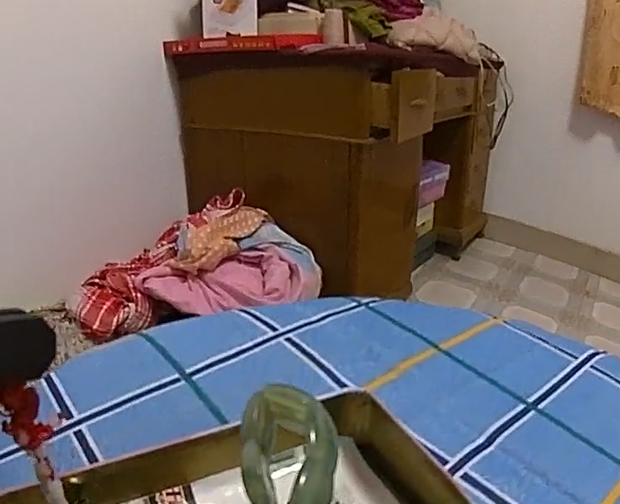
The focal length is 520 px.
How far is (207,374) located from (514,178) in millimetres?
2054

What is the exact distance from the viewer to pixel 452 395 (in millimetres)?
307

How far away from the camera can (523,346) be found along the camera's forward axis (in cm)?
35.8

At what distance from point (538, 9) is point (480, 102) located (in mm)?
525

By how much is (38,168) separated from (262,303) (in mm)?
609

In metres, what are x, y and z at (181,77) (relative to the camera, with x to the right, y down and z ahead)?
(-0.340, -0.501, 1.357)

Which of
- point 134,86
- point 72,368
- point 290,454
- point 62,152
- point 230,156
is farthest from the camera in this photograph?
point 230,156

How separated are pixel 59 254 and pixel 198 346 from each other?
97.6 cm

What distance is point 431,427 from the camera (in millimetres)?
283

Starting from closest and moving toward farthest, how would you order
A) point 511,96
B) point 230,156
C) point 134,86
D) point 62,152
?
point 62,152, point 134,86, point 230,156, point 511,96

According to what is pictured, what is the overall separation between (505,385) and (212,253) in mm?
926

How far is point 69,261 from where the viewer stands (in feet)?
3.915

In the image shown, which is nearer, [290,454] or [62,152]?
[290,454]

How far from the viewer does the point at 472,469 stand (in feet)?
0.826

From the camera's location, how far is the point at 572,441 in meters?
0.266

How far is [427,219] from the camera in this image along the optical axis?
1.792 metres

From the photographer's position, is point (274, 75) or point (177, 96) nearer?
point (274, 75)

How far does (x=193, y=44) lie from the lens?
1.258m

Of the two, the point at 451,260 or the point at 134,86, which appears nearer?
the point at 134,86

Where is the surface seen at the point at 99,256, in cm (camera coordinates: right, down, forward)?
(-54.0, -0.9, 126.9)

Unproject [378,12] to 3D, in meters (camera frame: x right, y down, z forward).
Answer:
(0.203, -0.727, 1.415)

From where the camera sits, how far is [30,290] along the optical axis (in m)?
1.110

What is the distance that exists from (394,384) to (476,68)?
1622 millimetres
